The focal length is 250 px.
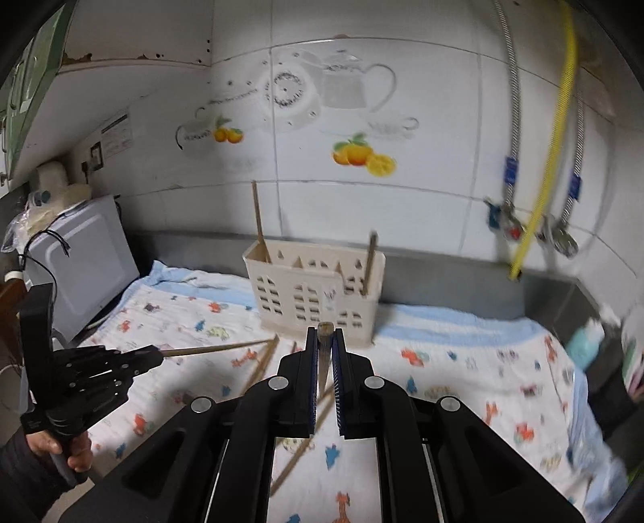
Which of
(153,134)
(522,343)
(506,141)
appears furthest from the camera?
(153,134)

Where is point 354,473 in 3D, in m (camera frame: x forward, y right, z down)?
(0.215, 0.038, 0.230)

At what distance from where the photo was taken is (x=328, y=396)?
306mm

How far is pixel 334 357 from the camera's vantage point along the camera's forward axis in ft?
0.336

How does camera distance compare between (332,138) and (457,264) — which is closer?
(332,138)

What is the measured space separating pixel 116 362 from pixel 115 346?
290 mm

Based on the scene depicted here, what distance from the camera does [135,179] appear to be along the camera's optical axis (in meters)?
0.479

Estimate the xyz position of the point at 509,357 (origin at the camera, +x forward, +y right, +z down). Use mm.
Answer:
(324, 331, 146)

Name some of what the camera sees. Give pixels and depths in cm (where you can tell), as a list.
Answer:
- white appliance [84, 266]
- cream slotted utensil holder [317, 293]: 33.1 cm
- patterned cloth [443, 361]: 34.1 cm
- chopstick [217, 349]: 36.4 cm

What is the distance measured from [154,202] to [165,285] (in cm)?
21.1

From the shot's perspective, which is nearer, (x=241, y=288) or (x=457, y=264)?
(x=457, y=264)

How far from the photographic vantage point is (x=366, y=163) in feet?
1.171

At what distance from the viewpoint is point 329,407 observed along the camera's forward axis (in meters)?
0.292

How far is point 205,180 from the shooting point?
440 millimetres

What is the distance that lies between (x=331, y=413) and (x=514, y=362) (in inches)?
12.82

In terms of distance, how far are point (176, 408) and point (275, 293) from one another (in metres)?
0.236

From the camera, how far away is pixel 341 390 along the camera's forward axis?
0.263ft

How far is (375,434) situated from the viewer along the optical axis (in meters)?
0.067
